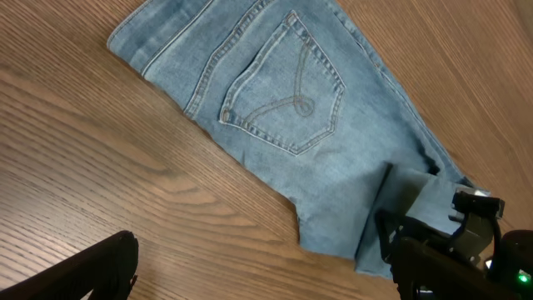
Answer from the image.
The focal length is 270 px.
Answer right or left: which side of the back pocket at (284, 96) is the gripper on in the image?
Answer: left
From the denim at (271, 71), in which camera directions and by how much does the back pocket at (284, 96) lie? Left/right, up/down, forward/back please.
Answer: right: 0.02 meters / down: 0.03 meters / forward: 0.01 meters
